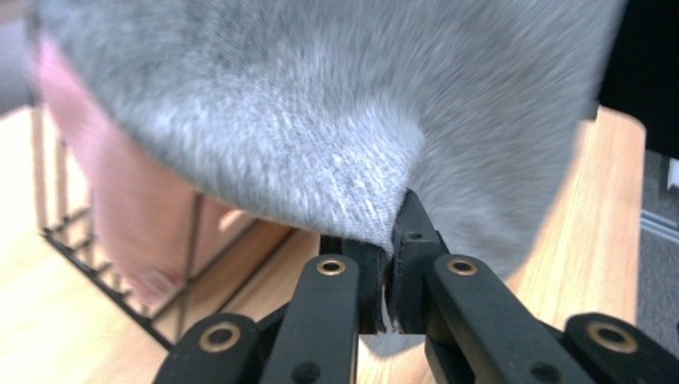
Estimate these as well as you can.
Could you figure out which of pixel (273, 295) and pixel (16, 96) is farther away?
[a] pixel (16, 96)
[b] pixel (273, 295)
a
Estimate the depth separation of pixel (567, 196) relative to pixel (385, 162).
[a] 164 millimeters
[b] 239 millimeters
b
Given pixel (662, 274) and pixel (410, 245), return the one farther from the camera.
[a] pixel (410, 245)
[b] pixel (662, 274)
b
what depth is pixel (36, 146) at
[a] 341 millimeters
[b] 165 millimeters
a
how far between pixel (36, 146) and pixel (662, 274)
[a] 1409 millimeters
[b] 2663 millimeters
[c] 9518 millimeters
[d] 5035 millimeters
a
